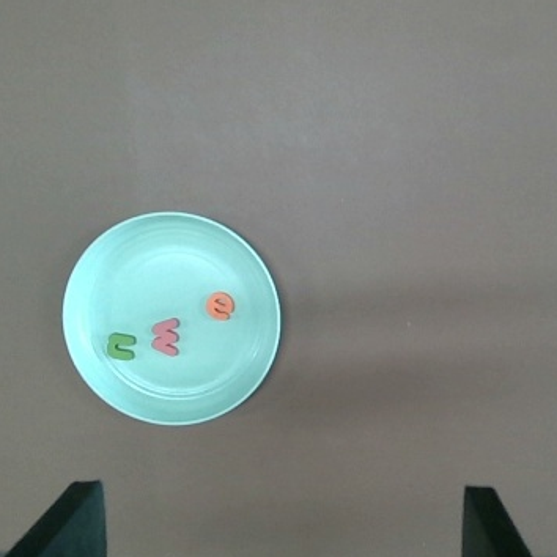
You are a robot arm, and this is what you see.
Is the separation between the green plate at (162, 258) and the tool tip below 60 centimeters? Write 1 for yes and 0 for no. 1
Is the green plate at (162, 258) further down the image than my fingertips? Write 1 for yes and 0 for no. 0
